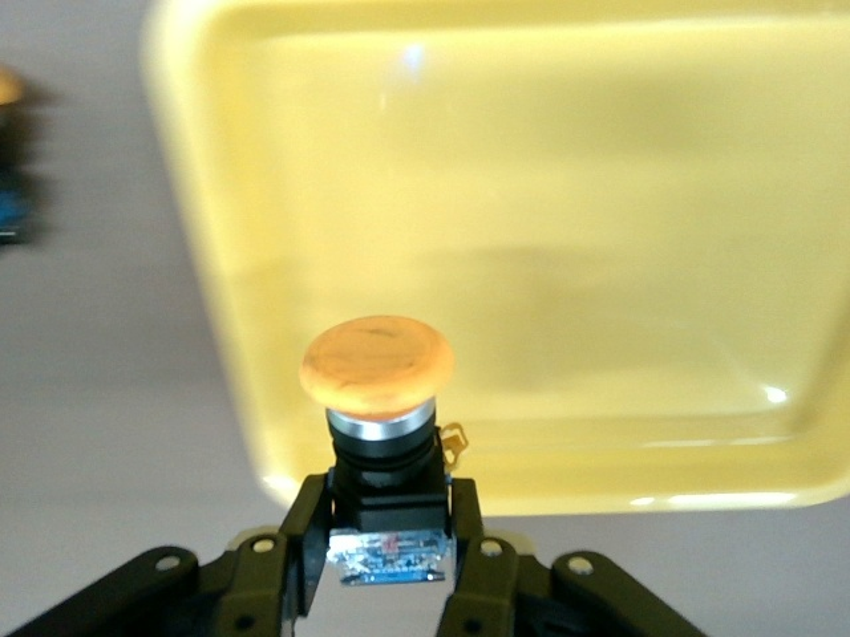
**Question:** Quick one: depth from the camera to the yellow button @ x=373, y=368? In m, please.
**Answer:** about 0.128 m

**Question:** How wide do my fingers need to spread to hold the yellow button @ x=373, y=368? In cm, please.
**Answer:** about 3.8 cm

